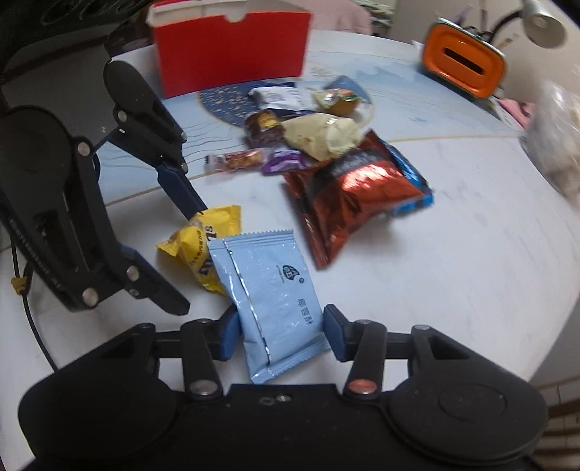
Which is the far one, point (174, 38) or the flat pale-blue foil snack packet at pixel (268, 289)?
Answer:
Point (174, 38)
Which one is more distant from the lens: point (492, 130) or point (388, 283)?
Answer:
Point (492, 130)
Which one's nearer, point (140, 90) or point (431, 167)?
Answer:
Point (140, 90)
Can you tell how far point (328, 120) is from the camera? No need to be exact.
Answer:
225 mm
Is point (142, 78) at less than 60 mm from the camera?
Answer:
No
